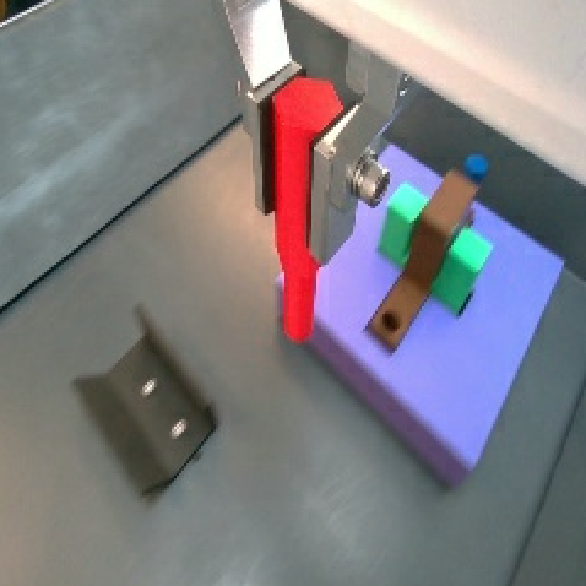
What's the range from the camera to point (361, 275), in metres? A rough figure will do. 0.42 m
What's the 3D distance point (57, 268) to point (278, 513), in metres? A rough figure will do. 0.36 m
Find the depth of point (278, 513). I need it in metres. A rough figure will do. 0.36 m
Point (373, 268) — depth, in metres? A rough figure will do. 0.43 m
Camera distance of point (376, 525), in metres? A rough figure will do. 0.36 m
